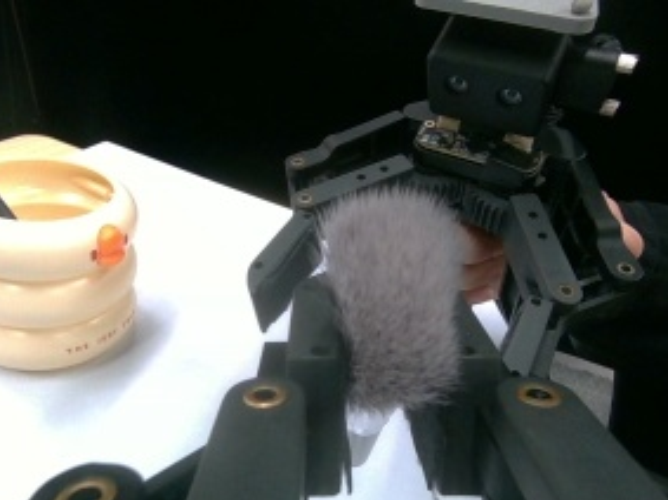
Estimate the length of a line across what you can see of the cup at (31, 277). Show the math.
Real span: about 12.3 cm
Opposite edges: (31, 161), (31, 369)
Apparent span = 369 - 161 = 208 px
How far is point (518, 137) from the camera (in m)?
0.194
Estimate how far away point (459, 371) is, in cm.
7.5
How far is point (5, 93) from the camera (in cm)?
125.3
